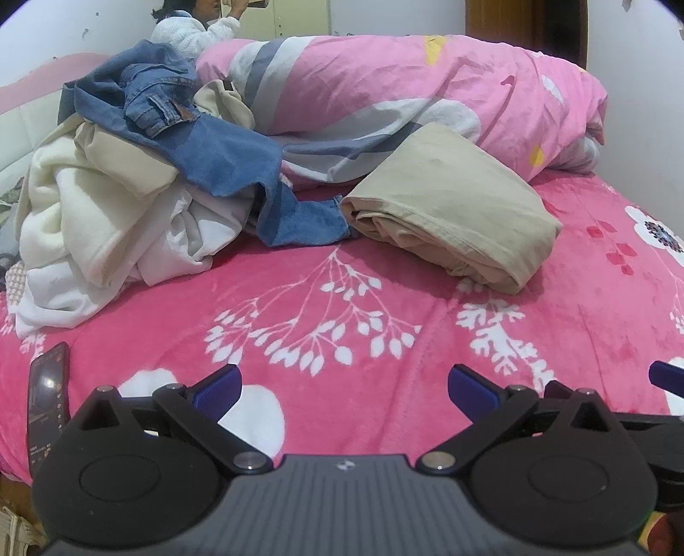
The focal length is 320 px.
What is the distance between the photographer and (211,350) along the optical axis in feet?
0.942

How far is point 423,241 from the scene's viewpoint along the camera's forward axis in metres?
0.360

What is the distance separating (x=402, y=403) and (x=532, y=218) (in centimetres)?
24.6

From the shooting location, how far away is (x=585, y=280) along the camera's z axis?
362 millimetres

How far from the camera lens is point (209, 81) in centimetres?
48.8

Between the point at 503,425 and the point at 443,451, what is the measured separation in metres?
0.022

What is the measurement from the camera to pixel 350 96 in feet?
1.491

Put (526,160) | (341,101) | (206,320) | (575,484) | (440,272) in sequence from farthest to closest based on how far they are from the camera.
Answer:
(526,160), (341,101), (440,272), (206,320), (575,484)

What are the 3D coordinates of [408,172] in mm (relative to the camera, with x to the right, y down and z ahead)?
(80, -154, 385)

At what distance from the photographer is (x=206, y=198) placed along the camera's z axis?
0.385 m

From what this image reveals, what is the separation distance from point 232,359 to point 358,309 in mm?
139

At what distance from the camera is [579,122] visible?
591 mm

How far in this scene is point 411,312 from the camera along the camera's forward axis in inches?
12.99

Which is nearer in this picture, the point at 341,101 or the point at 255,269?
the point at 255,269

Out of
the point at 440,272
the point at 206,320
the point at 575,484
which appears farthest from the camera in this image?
the point at 440,272

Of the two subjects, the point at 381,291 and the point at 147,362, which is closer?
the point at 147,362

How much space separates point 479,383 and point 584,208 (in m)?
0.685

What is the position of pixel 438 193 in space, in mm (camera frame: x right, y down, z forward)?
(107, -114, 347)

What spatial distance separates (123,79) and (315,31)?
7.951 ft

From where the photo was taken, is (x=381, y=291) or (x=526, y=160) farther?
(x=526, y=160)

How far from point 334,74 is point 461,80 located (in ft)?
0.785

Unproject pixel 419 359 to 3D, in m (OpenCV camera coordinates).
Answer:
(0.067, 0.062, 0.282)

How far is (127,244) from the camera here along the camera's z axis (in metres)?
0.331
